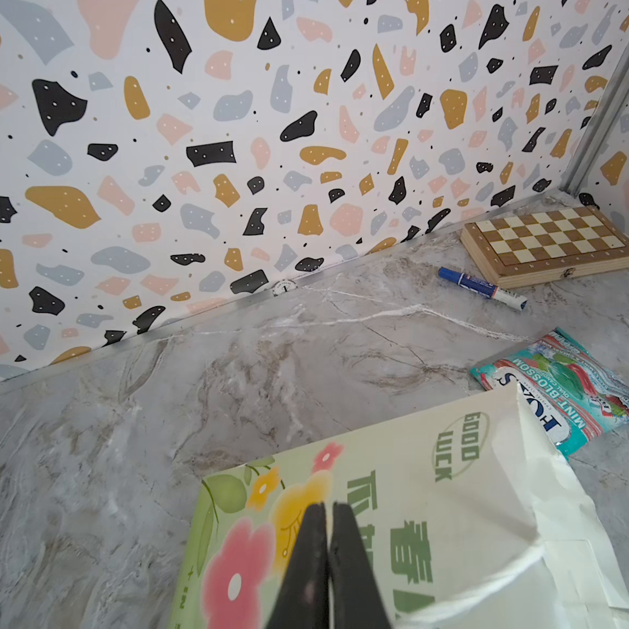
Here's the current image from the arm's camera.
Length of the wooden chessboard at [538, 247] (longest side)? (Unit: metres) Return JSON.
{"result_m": 0.249}
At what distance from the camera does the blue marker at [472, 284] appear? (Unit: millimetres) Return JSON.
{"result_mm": 541}
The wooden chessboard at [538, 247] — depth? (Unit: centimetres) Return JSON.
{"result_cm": 56.7}
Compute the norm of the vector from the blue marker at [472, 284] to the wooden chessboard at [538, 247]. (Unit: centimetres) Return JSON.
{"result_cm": 12.7}
